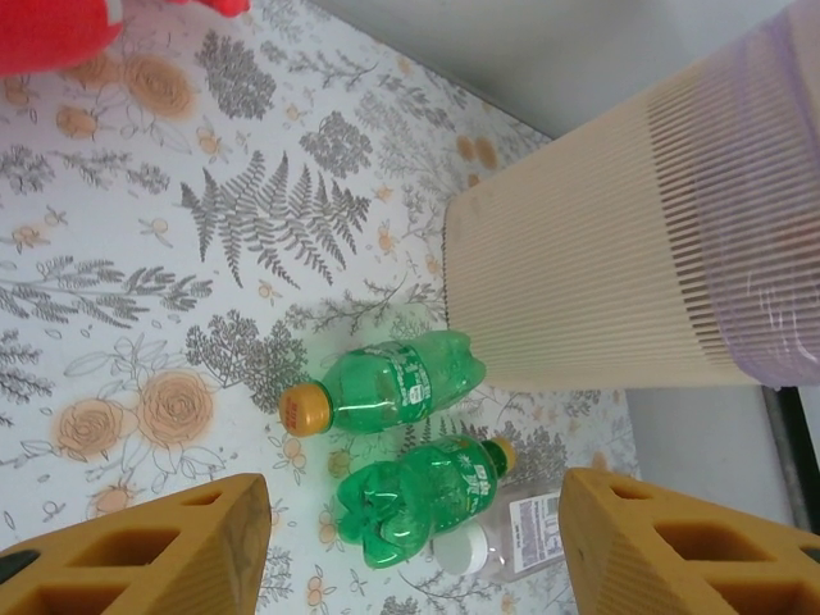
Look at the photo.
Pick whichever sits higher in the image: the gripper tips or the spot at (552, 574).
the gripper tips

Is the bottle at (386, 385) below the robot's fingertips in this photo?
no

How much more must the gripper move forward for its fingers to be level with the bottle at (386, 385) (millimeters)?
approx. 192 millimeters

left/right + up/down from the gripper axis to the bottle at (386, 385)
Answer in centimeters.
1.5 centimeters left, 10.5 centimeters down

